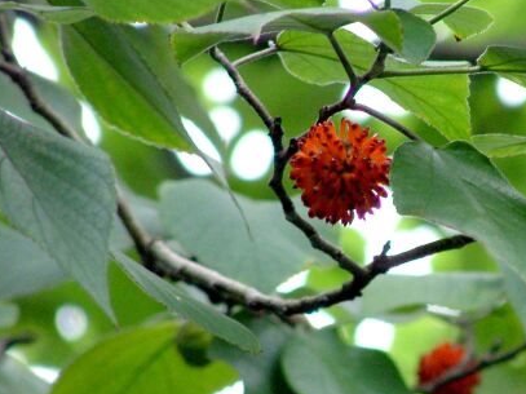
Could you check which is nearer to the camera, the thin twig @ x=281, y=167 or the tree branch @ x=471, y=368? the thin twig
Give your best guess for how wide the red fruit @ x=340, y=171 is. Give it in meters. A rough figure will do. 0.03 m
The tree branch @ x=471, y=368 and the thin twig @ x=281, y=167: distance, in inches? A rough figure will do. 11 in
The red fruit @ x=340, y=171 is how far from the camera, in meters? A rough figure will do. 0.57 m
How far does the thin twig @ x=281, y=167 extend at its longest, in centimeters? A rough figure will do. 8 cm
